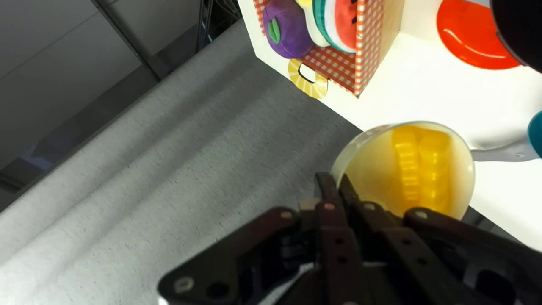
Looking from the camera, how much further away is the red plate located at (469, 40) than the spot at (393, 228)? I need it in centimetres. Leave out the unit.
21.0
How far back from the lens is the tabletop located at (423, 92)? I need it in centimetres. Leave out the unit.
44.1
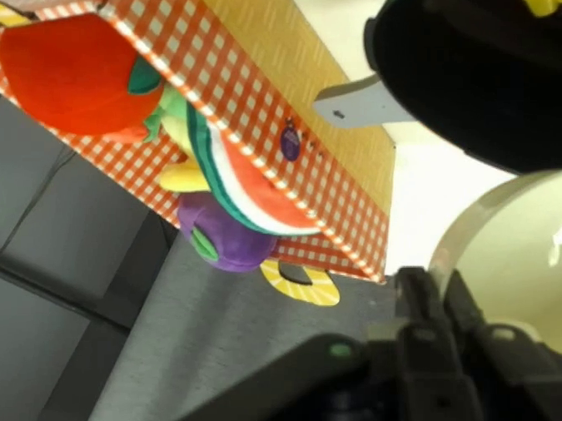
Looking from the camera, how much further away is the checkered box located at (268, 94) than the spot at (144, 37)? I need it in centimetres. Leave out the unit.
7.0
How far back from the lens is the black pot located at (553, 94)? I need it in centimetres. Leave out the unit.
25.8
